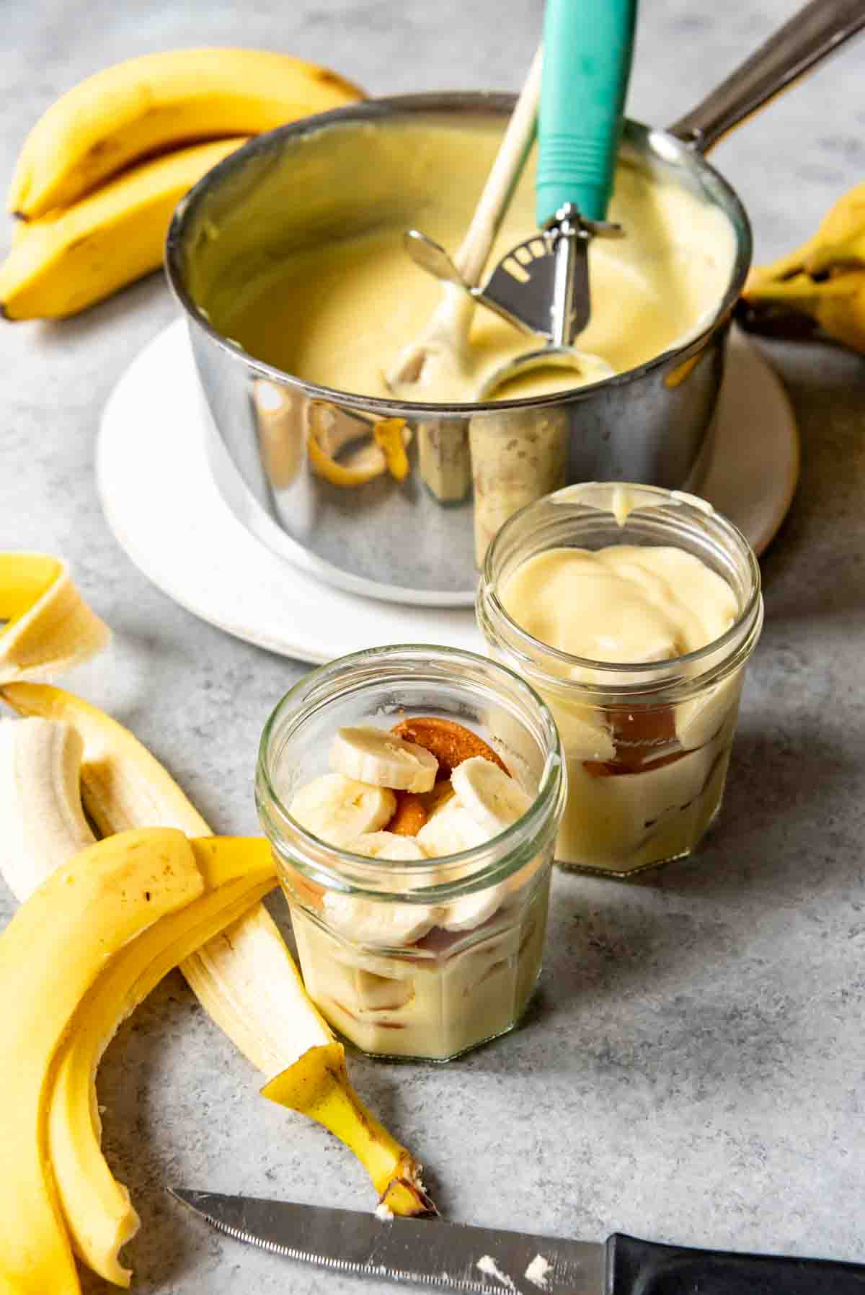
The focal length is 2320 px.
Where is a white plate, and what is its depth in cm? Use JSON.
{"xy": [283, 595], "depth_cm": 73.7}
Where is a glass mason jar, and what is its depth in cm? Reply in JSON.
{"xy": [427, 910], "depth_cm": 57.2}
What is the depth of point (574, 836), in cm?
65.5
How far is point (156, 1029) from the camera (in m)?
0.630
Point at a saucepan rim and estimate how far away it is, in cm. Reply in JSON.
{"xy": [450, 106], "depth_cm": 79.1}
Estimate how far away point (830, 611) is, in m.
0.740
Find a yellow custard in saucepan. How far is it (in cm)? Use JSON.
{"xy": [393, 297], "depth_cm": 80.3}
